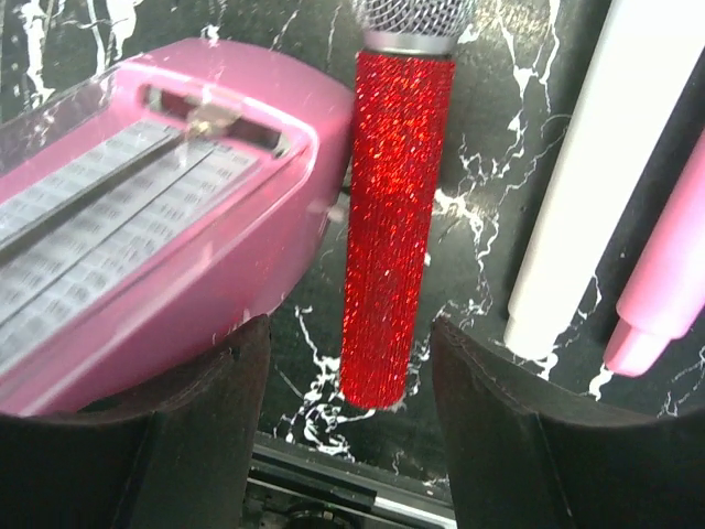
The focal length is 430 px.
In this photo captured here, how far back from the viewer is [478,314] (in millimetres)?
253

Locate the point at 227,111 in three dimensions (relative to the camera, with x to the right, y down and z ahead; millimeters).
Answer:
(-45, -56, 154)

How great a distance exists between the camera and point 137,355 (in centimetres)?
9.4

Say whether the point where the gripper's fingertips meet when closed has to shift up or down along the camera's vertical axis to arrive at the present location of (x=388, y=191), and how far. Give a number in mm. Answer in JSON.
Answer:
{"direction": "up", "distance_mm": 51}

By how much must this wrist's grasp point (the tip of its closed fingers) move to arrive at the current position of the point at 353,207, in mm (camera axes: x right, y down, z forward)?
(1, -46, 38)

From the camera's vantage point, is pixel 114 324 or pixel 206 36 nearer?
pixel 114 324

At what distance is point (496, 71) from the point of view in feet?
0.634

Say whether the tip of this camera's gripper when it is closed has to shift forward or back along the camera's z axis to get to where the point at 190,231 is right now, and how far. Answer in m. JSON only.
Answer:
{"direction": "back", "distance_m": 0.039}

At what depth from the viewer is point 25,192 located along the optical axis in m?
0.105

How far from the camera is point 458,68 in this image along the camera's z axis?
0.641 feet

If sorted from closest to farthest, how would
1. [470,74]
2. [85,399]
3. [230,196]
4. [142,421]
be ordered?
[142,421]
[85,399]
[230,196]
[470,74]

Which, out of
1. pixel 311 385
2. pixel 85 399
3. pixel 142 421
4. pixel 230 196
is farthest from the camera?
pixel 311 385

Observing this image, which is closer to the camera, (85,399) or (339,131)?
(85,399)

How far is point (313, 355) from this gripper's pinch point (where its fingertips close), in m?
0.143

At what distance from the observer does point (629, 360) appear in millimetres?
225

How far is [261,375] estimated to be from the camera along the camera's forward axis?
13.6 cm

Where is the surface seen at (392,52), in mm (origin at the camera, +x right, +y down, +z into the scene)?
(15, -80, 159)

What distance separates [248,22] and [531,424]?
8.13 inches

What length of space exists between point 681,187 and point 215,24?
0.224 meters

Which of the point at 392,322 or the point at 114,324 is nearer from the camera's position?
the point at 114,324

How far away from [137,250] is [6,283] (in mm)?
25

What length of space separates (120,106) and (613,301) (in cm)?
25.3

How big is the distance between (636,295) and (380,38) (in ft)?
0.563

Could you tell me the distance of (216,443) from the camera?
0.091m

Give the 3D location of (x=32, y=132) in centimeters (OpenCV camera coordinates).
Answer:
(-9.4, -4.0, 12.5)

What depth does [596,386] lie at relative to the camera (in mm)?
264

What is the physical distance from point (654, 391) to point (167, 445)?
11.44 inches
